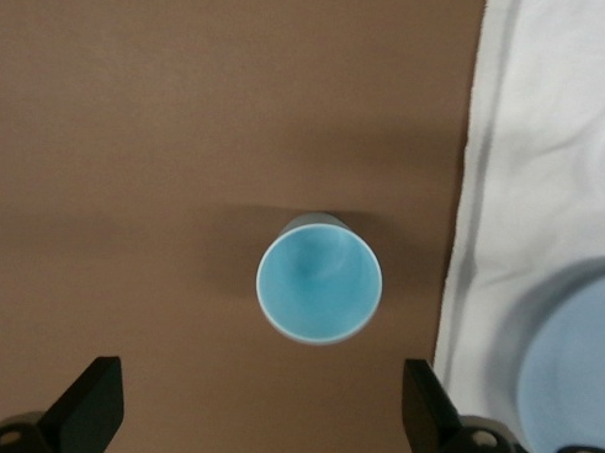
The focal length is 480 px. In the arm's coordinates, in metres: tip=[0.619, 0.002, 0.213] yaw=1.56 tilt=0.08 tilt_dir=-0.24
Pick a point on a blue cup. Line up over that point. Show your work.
Blue cup: pixel (319, 283)
Where the gripper would land: (283, 243)
Offset right in the picture ≈ 0.027 m
Offset up in the picture ≈ -0.033 m
Picture right, in the arm's axes = (cos(yaw), sin(yaw)) = (cos(1.56), sin(1.56)) = (0.011, 1.000)
Picture up, in the arm's axes = (-sin(yaw), cos(yaw)) = (-1.000, 0.011)
Move = offset right × picture right + offset up × picture up = 0.027 × (0.011, 1.000) + (-0.033) × (-1.000, 0.011) = (0.033, 0.027) m
Goal = tip + move = (0.619, 0.002) + (0.033, 0.027) = (0.652, 0.029) m
Length of the move = √(0.033² + 0.027²) = 0.043 m
Lined up before moving (within 0.02 m)? 0.043 ≥ 0.02, so no
